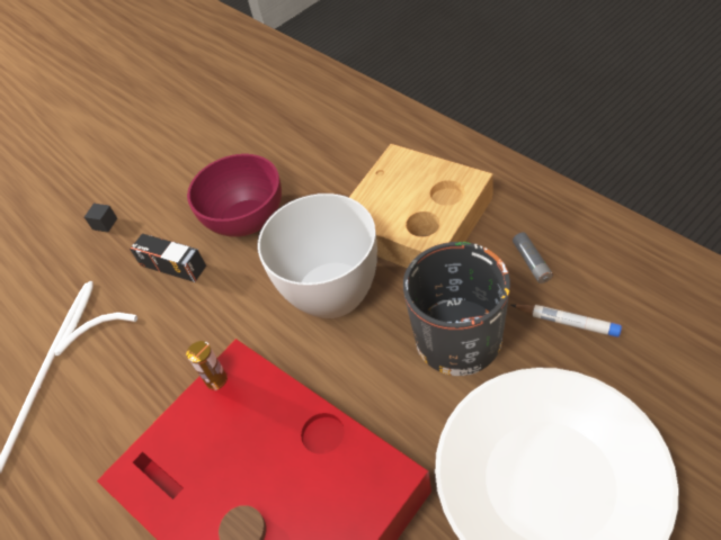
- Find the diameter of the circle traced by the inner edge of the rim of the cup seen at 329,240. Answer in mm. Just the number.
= 95
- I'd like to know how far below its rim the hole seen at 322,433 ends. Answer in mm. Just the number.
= 7
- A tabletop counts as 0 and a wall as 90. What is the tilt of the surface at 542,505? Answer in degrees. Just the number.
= 0
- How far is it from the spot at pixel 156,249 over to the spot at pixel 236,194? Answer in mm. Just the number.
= 103
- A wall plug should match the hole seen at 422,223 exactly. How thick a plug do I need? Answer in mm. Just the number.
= 31
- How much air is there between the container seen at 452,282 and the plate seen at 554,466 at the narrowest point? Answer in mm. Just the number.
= 20
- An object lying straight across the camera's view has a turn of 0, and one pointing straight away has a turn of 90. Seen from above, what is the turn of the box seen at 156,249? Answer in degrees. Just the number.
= 24
